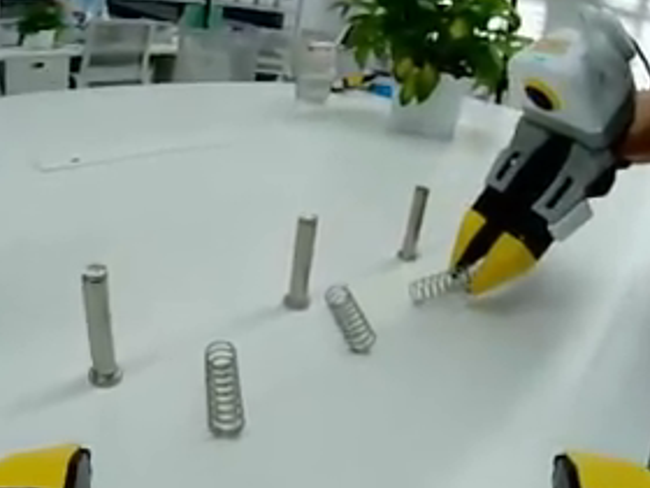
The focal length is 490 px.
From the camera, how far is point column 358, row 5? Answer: 85.4 cm from the camera.
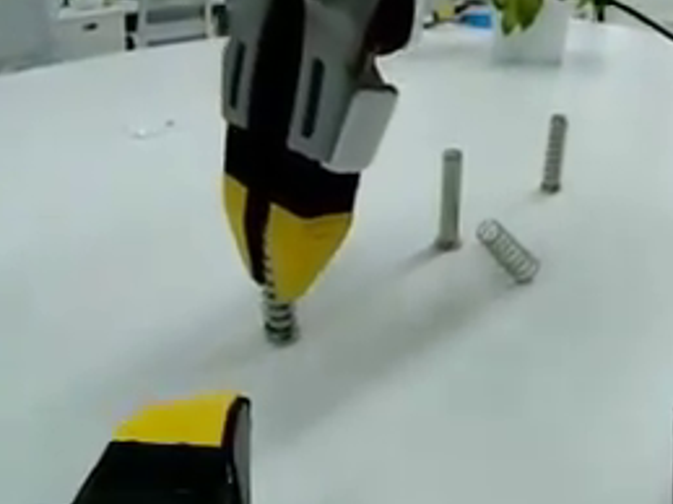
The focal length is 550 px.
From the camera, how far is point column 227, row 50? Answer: 22.0 cm from the camera.
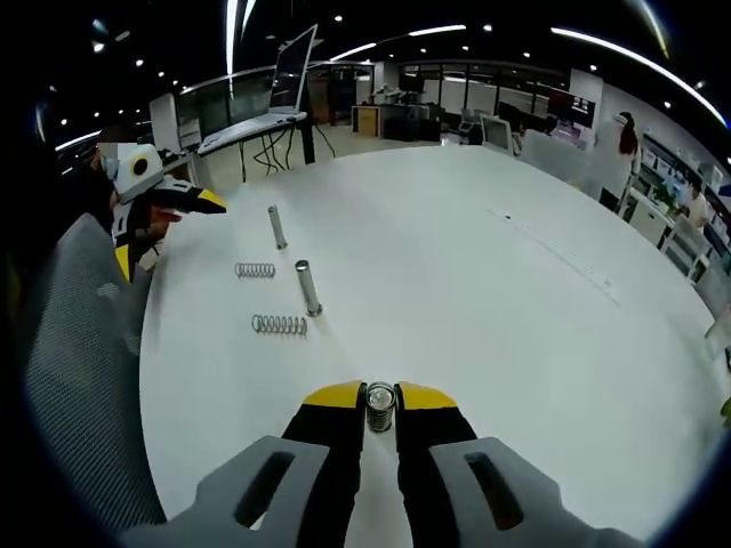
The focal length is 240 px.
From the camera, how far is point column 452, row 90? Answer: 442.3 cm from the camera.
